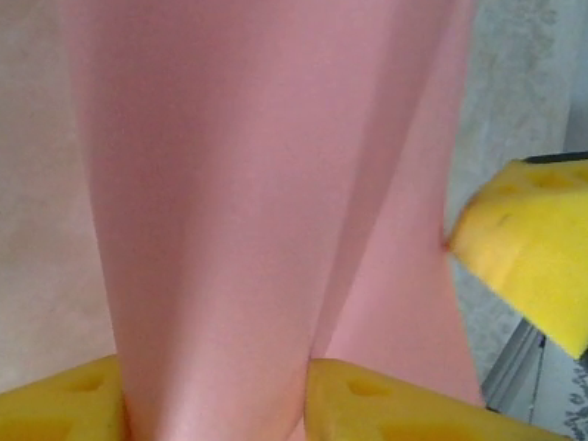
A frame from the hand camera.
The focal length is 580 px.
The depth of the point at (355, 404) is 0.077 m.
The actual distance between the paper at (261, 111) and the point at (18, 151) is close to 0.060 m.
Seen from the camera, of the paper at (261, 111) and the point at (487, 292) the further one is the point at (487, 292).
